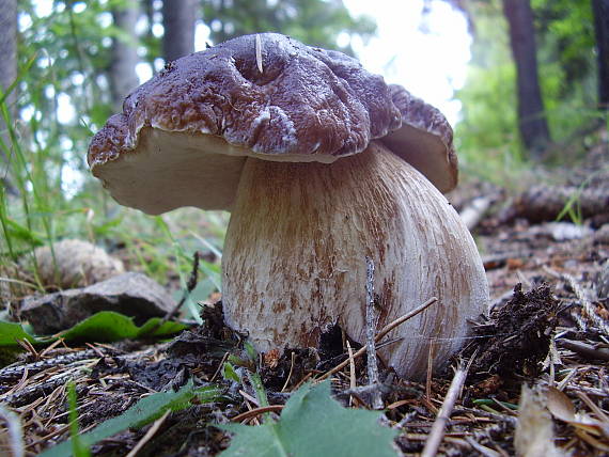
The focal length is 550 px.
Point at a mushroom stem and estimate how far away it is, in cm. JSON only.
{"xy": [331, 249], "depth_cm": 19.8}
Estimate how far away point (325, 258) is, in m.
0.198
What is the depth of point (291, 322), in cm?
19.8
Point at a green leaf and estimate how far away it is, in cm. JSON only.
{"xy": [118, 328], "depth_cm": 24.4}
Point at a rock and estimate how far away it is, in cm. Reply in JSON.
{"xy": [97, 300], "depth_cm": 25.5}
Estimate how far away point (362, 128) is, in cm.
17.8
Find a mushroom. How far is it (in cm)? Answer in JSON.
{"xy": [306, 193], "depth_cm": 20.4}
